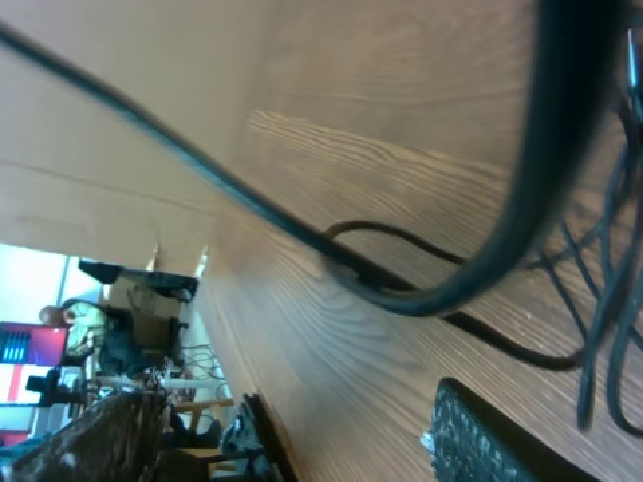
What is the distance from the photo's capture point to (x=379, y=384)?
1.271ft

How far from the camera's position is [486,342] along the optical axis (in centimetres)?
30.5

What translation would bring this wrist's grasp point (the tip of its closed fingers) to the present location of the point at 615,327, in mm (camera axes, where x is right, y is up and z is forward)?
(162, -12, 144)

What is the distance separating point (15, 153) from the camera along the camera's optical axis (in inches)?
28.68

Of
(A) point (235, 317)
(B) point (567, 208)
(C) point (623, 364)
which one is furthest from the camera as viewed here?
(A) point (235, 317)

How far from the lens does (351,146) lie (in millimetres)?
506

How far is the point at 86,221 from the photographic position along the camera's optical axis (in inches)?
31.75

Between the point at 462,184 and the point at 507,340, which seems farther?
the point at 462,184

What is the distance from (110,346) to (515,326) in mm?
3474

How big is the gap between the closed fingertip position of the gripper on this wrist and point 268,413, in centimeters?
49.8

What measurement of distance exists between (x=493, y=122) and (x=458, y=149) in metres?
0.04

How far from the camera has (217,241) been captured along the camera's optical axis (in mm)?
875

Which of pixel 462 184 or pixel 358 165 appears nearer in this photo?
pixel 462 184

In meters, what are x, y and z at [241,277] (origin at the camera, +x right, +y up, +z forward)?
(-0.133, -0.061, 0.723)

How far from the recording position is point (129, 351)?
10.647ft

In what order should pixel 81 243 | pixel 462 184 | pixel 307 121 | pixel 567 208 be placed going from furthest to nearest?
1. pixel 81 243
2. pixel 307 121
3. pixel 462 184
4. pixel 567 208

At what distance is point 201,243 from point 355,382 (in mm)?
585

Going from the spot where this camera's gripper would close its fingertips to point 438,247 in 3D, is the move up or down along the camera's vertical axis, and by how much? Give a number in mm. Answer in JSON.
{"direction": "up", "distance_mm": 29}

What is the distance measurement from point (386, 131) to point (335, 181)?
0.10 meters

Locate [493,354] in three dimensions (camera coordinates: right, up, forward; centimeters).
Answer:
(11.6, -7.6, 29.8)

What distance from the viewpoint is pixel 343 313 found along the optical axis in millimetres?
454

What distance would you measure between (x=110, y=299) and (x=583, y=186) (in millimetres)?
3888

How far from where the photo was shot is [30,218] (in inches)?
30.19

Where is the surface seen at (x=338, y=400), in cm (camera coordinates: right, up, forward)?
(1.6, -15.9, 43.4)

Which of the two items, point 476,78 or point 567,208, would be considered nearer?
point 567,208

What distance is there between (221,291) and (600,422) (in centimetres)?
65.4

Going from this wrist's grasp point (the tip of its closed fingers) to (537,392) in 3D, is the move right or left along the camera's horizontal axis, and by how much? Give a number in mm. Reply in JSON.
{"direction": "right", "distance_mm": 135}
